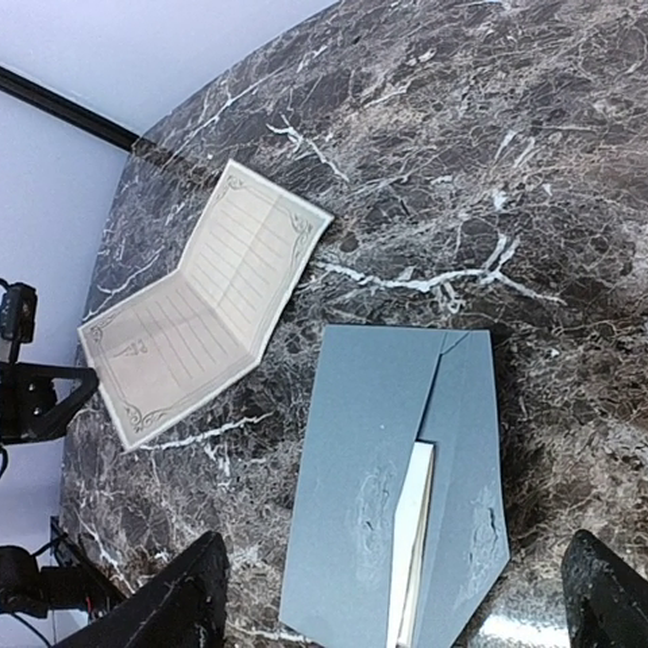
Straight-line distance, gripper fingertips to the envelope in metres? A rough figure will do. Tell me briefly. roughly 0.18m
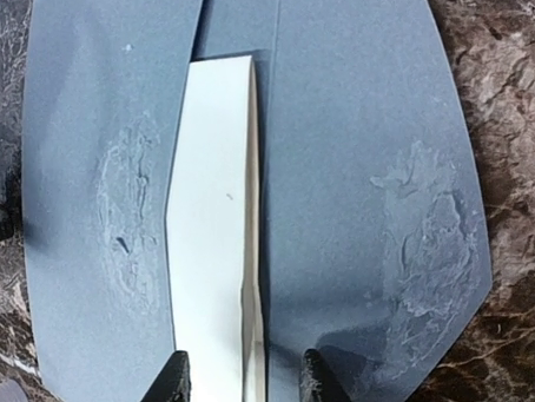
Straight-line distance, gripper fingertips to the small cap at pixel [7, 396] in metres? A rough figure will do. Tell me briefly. roughly 0.18m
